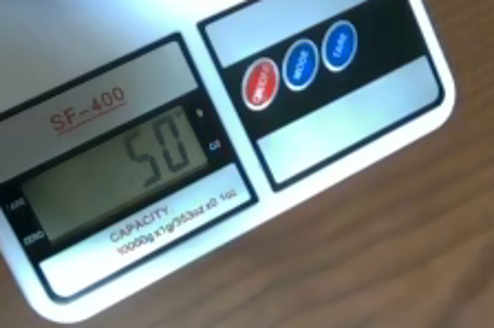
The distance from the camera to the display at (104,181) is 20 centimeters.
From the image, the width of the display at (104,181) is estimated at 2 centimeters.
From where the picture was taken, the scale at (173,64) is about 21 centimeters away.
